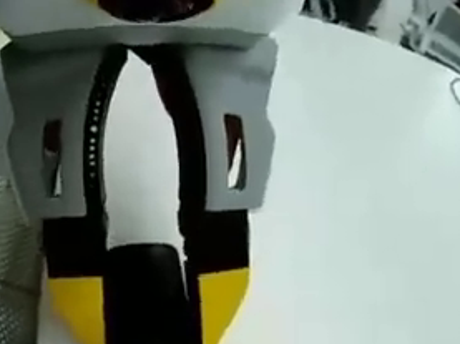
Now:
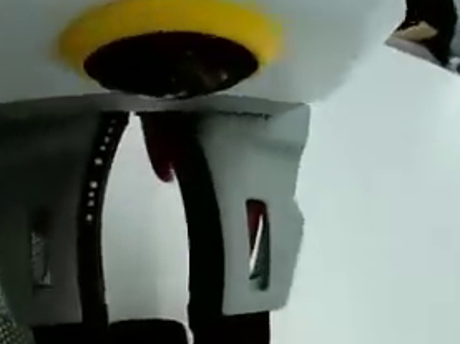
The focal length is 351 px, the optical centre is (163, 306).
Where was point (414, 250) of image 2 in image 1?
[388, 203]
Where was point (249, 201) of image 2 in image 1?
[227, 116]
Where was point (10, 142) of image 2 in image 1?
[31, 68]
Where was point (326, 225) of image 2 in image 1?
[304, 178]
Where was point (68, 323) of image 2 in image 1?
[74, 217]
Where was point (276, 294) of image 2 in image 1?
[253, 195]
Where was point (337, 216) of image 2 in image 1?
[315, 172]
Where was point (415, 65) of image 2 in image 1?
[403, 56]
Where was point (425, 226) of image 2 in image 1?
[400, 185]
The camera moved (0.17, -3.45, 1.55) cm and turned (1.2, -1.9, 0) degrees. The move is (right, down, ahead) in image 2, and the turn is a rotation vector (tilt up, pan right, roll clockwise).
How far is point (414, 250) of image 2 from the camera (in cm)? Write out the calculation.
In image 1: (388, 203)
Lens distortion: too large to triangulate
Depth by eye ~ 20.2 cm
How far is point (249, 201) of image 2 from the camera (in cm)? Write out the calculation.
In image 1: (227, 116)
Lens distortion: too large to triangulate
Depth by eye ~ 9.3 cm
